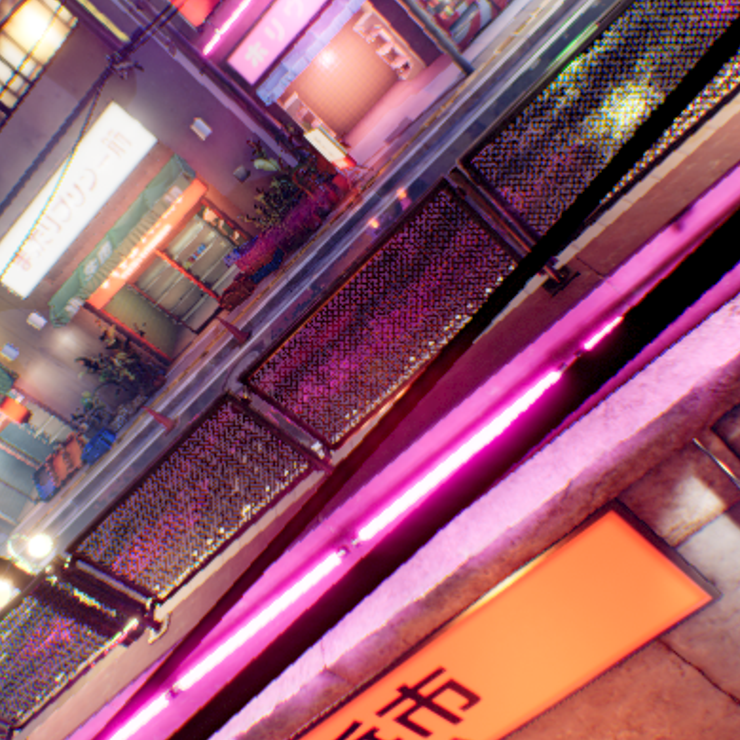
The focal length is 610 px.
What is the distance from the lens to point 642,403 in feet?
15.7

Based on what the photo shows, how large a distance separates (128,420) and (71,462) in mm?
2262

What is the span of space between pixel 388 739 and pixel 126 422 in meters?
12.2

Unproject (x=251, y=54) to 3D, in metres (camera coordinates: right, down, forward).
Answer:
(-3.04, -8.08, 14.39)

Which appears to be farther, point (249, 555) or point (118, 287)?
point (118, 287)

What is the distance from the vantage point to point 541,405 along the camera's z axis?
2.33 ft

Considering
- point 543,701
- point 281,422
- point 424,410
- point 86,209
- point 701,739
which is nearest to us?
point 424,410

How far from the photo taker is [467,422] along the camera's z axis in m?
5.11

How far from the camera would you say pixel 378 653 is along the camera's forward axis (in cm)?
553

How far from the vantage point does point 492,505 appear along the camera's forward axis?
5234mm

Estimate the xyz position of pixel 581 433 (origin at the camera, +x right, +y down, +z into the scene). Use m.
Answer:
(1.60, 0.45, 5.02)

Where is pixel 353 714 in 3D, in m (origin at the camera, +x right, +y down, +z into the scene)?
(-0.20, 3.09, 5.99)

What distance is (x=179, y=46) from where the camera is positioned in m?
14.1

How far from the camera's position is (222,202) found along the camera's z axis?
46.9ft

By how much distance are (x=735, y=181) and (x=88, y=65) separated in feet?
41.6

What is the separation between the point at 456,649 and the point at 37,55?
14077mm

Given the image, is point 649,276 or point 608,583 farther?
point 608,583

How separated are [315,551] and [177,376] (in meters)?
10.8

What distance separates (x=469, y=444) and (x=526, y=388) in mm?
640

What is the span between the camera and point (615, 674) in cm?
654

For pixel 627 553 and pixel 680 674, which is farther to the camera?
pixel 680 674

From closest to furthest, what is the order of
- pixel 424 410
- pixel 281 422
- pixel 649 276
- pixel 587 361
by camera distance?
pixel 587 361 → pixel 649 276 → pixel 424 410 → pixel 281 422

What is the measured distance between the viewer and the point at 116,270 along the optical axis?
1465cm
